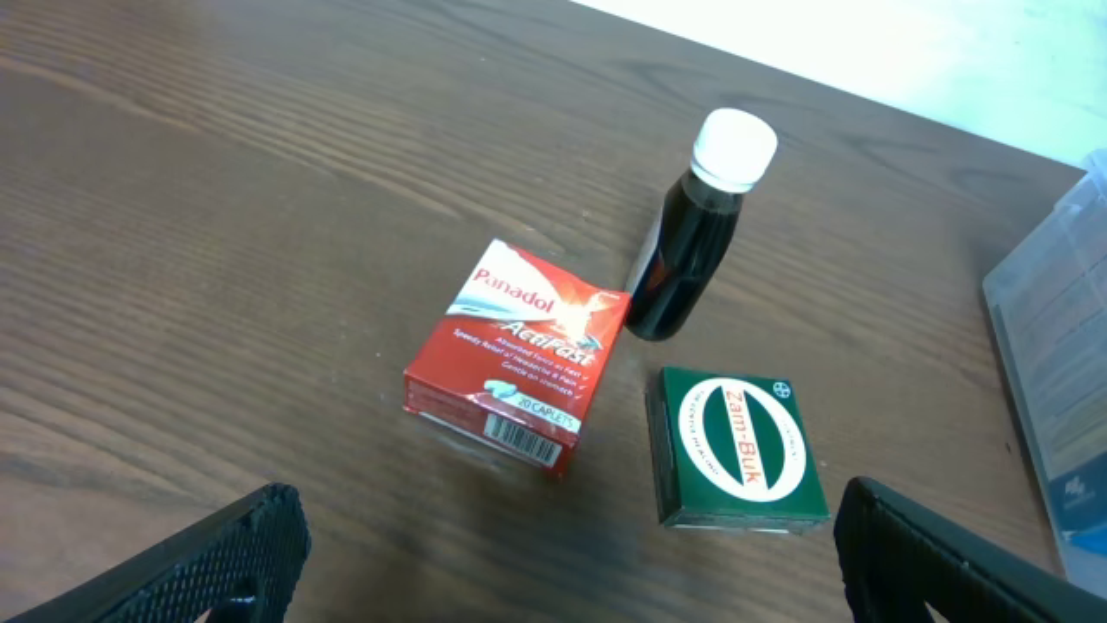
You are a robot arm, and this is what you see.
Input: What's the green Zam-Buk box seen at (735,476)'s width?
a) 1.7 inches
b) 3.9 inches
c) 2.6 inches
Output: c
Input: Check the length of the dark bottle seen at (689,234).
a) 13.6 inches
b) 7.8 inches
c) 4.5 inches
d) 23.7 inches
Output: c
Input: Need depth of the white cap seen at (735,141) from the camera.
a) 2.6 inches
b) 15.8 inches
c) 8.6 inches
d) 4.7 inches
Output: c
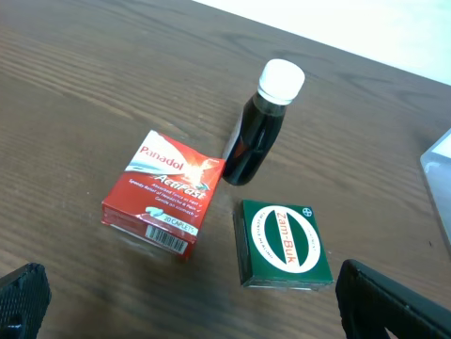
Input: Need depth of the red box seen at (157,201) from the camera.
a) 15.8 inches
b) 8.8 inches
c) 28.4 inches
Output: b
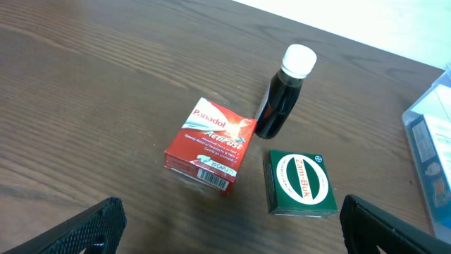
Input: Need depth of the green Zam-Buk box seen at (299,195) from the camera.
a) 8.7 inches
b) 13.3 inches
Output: a
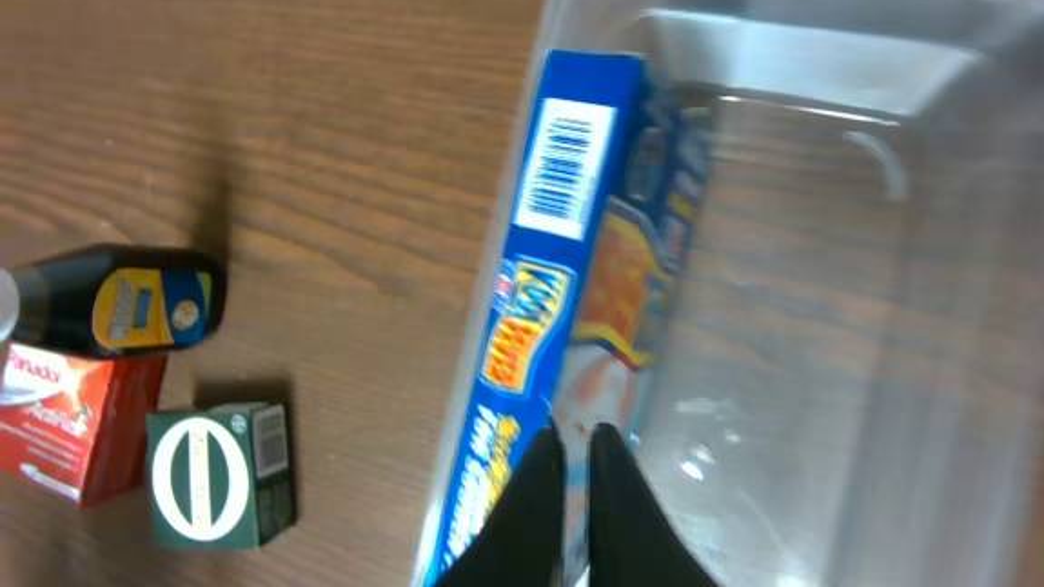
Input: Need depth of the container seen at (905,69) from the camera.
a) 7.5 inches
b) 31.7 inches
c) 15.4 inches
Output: a
